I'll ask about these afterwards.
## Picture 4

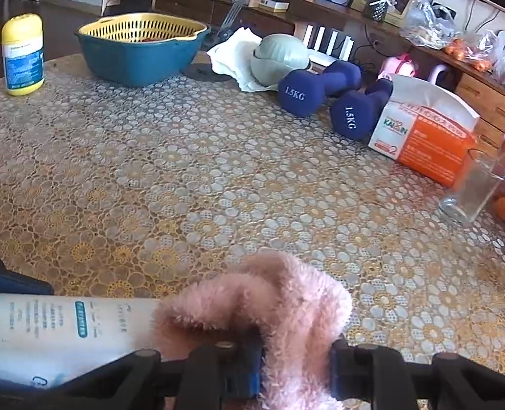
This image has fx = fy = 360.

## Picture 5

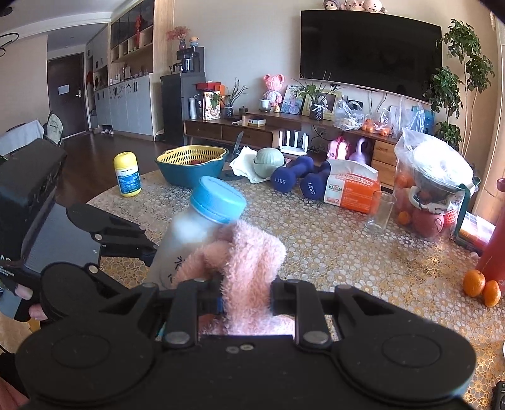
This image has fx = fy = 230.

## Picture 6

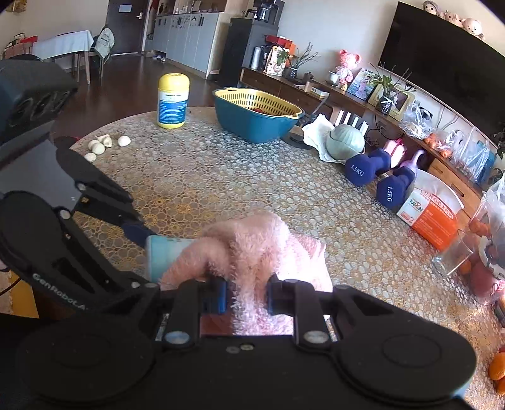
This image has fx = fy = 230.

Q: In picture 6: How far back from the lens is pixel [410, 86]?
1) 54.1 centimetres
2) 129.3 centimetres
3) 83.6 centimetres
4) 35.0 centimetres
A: 2
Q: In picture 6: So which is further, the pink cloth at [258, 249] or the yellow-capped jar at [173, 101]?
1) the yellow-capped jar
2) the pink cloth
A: 1
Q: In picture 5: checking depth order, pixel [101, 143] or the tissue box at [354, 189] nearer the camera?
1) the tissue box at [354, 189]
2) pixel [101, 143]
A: 1
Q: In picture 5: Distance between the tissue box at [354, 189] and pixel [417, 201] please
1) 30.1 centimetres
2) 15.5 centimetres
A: 2
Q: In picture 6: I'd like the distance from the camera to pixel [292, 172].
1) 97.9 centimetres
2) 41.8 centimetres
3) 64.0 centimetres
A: 2
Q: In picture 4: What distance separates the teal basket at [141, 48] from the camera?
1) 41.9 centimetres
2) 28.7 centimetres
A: 1
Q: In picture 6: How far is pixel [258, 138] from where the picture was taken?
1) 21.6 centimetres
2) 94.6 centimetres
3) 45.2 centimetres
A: 3
